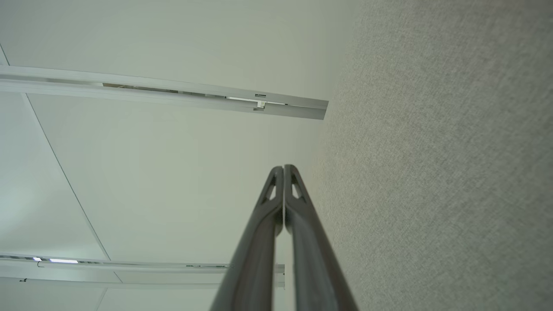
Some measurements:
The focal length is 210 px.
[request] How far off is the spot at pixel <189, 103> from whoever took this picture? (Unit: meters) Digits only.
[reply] 0.701
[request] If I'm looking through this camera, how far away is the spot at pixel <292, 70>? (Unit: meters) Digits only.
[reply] 0.663
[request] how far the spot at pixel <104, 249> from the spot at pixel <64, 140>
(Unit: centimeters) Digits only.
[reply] 69.1
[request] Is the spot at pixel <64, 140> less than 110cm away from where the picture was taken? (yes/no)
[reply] yes
